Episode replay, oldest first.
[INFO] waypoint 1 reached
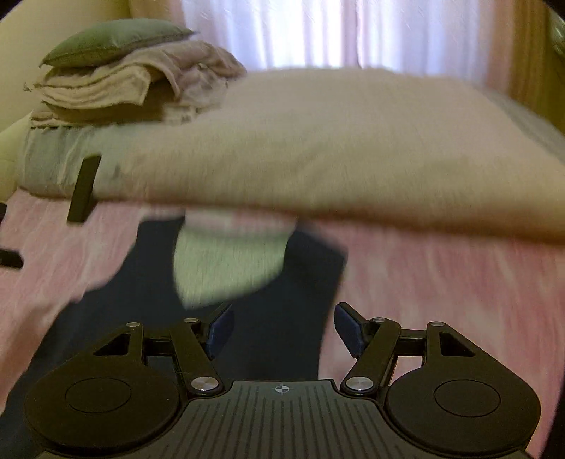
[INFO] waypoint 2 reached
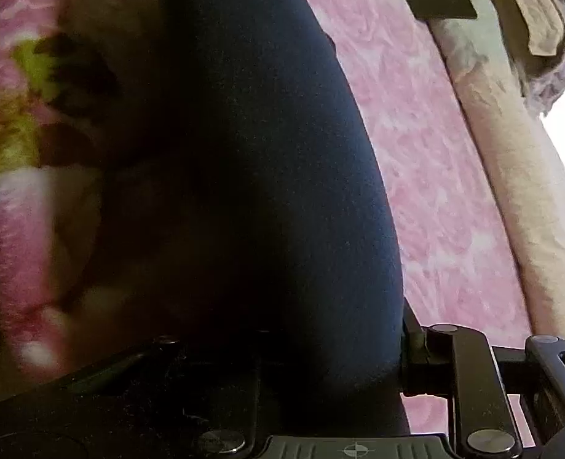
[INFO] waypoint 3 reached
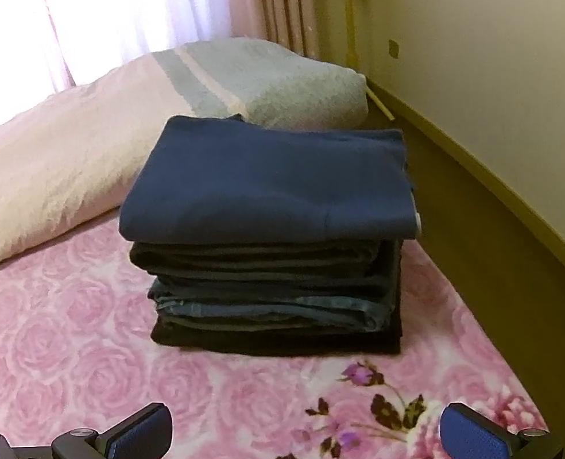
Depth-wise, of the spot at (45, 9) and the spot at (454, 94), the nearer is the spot at (45, 9).
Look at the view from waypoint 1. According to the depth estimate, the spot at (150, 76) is 0.445 m from the camera.
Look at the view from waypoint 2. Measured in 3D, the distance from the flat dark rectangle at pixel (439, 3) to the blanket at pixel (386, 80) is 0.413 m.
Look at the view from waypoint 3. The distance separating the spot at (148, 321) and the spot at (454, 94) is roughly 1.671 m.
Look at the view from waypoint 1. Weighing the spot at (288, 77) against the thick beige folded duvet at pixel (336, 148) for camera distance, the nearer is the thick beige folded duvet at pixel (336, 148).
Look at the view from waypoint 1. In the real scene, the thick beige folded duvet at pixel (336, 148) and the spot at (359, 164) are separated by 0.044 m, point to point.
